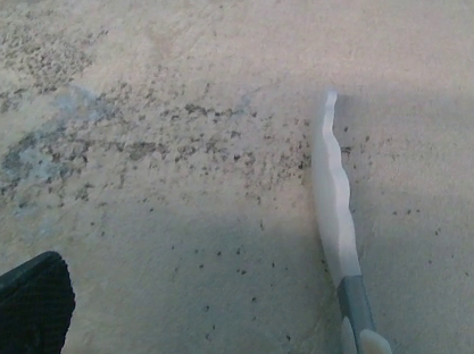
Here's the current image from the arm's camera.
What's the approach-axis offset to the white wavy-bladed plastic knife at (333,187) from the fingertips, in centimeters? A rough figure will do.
7
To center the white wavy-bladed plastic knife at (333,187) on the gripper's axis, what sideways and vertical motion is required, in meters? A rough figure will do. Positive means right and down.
[+0.02, +0.03]
